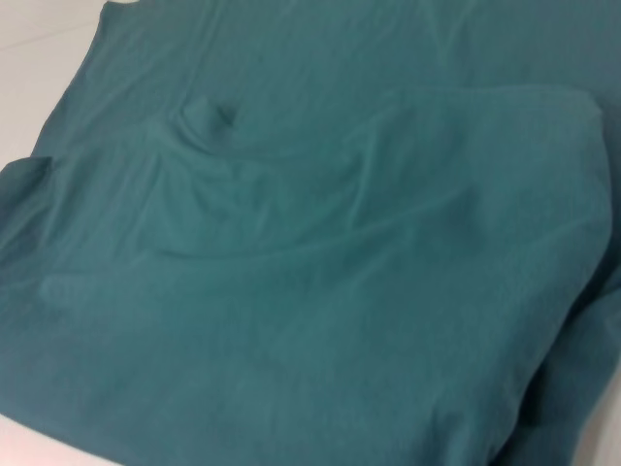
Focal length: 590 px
How far is the spot at pixel (557, 300) located from the spot at pixel (241, 32)? In metres, please.
=> ~0.343 meters
How far is the spot at pixel (288, 169) located from the spot at pixel (86, 290)? In metres, please.
=> ~0.168 meters
How far is the spot at pixel (155, 403) located from the spot at pixel (165, 345)? In metres, please.
=> ~0.035 meters
depth check: the spot at pixel (288, 169) vs the spot at pixel (557, 300), which is farther
=> the spot at pixel (288, 169)
Depth to the spot at pixel (155, 403), please. In metres, please.
=> ~0.329 meters
What is the distance between the camera and the spot at pixel (165, 345)? In metres, please.
=> ~0.349 meters
Quick one: depth of the spot at pixel (86, 290)? In metres, please.
=> ~0.410 meters
Looking at this photo, is the spot at pixel (241, 32) or the spot at pixel (103, 20) farther from where the picture was taken?
=> the spot at pixel (103, 20)
